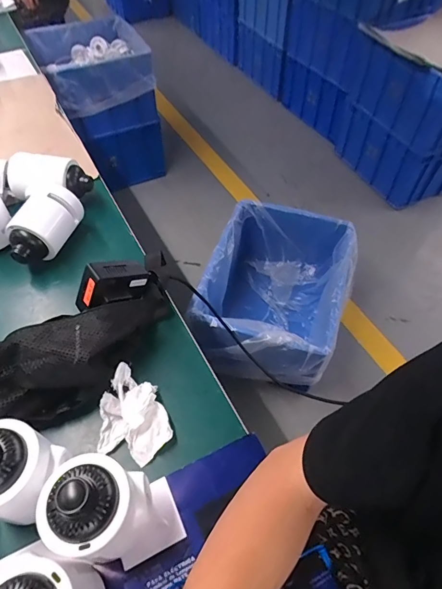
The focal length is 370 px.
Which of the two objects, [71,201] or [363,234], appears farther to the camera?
[363,234]

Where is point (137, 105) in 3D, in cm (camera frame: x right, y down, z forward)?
(-32.7, -74.0, 147.0)

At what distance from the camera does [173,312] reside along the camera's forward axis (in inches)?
20.88

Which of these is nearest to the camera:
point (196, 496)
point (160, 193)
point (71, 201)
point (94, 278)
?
point (196, 496)

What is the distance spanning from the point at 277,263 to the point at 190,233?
51.2cm

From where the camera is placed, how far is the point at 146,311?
0.50 meters

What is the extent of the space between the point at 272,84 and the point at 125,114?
3.277 ft

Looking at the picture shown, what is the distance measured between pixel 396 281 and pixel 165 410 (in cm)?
137.2

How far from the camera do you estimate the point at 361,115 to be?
1.55 metres

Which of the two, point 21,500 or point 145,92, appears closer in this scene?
point 21,500

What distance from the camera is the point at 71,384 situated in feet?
1.42

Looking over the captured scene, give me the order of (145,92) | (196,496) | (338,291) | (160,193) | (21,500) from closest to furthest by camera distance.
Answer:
(21,500)
(196,496)
(338,291)
(145,92)
(160,193)

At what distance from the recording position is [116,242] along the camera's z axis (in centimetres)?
60.9

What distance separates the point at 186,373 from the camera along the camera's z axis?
0.48 meters

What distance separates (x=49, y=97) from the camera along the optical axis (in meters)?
0.82

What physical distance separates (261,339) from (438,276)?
0.89 m

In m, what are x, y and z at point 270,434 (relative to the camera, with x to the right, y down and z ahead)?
(0.155, 0.437, 1.168)

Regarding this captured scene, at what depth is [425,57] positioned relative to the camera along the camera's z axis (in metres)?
0.93

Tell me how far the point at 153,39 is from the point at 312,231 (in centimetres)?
118.9

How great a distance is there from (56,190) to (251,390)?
0.93 m

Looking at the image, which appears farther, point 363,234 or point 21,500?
point 363,234

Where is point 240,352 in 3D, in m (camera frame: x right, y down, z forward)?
(0.058, 0.173, 1.109)

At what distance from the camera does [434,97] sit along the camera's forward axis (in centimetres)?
104.1
